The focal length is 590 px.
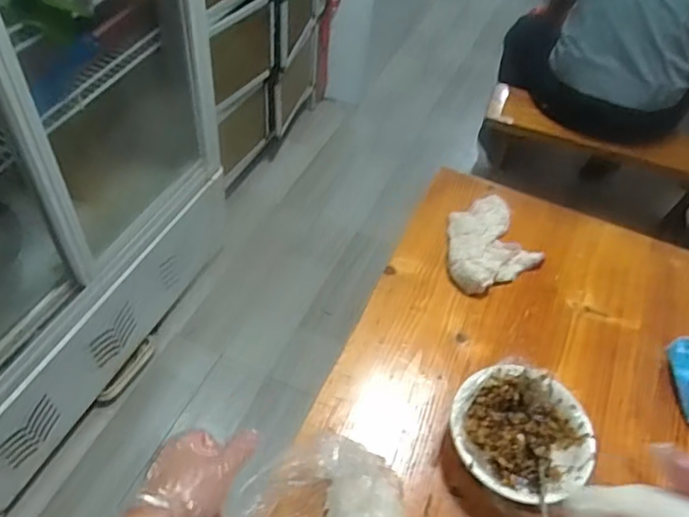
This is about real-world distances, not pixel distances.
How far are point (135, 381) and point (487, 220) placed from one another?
0.974 m

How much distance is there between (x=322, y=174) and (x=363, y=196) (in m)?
0.184

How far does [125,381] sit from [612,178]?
67.66 inches

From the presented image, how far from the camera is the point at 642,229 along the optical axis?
204.2cm

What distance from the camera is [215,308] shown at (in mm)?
1649

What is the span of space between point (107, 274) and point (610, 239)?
1.019 m

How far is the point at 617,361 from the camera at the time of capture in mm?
849

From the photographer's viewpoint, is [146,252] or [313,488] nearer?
[313,488]

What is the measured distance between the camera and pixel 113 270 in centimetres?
130.3

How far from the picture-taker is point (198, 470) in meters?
0.461

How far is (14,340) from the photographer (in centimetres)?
111.5

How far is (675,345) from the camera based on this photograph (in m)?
0.845

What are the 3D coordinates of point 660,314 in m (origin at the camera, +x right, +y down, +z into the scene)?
(0.489, 0.086, 0.905)

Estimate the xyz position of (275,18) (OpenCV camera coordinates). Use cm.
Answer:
(-19.5, -68.3, 167.9)

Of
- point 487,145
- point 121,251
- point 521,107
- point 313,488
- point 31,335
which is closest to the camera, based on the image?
point 313,488

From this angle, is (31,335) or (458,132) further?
(458,132)

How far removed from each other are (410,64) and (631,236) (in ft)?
5.706

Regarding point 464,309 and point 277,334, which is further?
point 277,334

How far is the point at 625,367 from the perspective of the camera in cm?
84.4

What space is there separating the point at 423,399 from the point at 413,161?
1452 mm

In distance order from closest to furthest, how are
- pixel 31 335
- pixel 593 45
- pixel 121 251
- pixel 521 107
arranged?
pixel 31 335, pixel 121 251, pixel 593 45, pixel 521 107

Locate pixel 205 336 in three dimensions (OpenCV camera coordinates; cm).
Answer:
(-37.6, 21.1, 160.0)

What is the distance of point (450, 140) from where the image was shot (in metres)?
2.199
